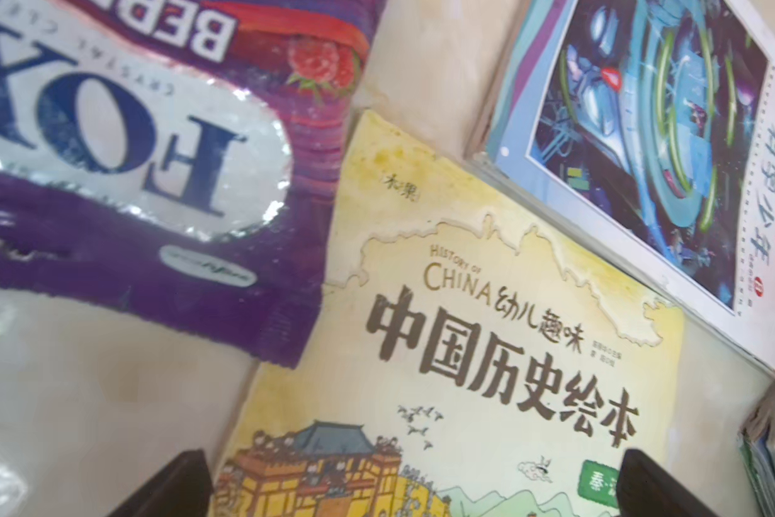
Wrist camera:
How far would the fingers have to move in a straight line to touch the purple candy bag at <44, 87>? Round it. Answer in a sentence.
The gap is 11 cm.
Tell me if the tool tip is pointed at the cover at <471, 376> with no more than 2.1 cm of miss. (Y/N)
N
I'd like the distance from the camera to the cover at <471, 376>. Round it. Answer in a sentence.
It's roughly 16 cm from the lens.
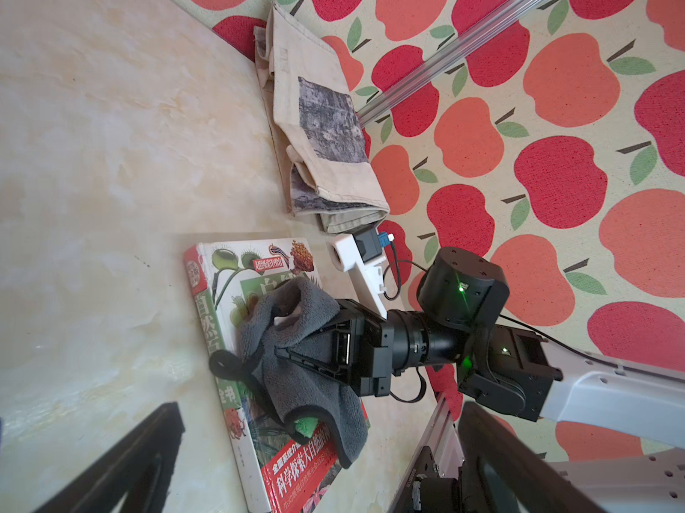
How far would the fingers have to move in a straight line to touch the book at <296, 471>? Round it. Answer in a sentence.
The gap is 22 cm.
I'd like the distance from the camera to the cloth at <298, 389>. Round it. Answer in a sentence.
It's roughly 24 cm from the lens.
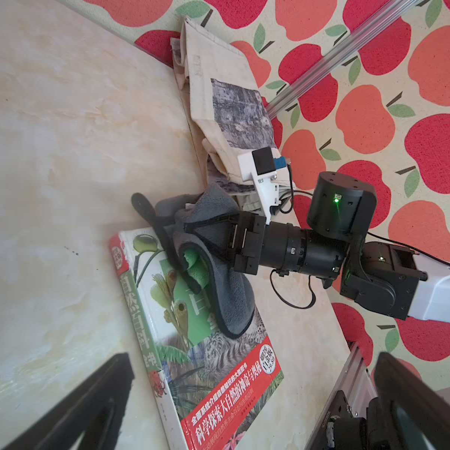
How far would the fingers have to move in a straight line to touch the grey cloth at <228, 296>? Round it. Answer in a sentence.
The gap is 22 cm.
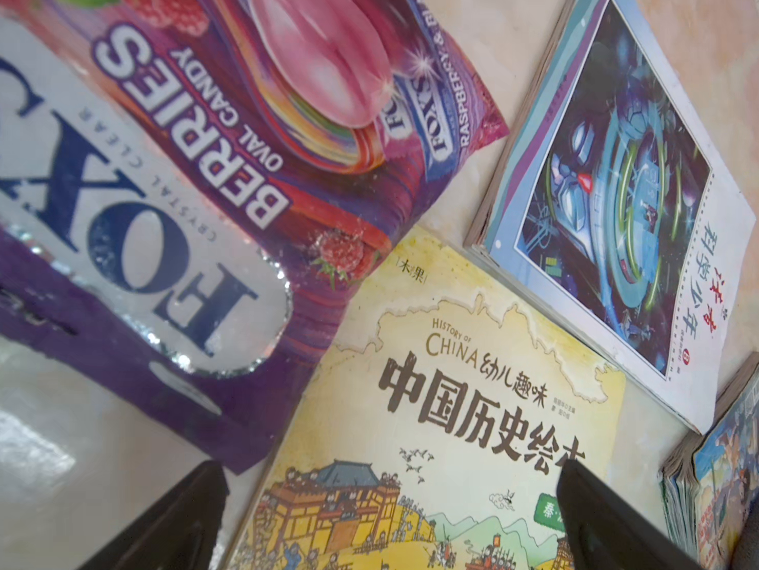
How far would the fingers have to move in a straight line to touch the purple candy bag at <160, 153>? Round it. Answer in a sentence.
The gap is 10 cm.
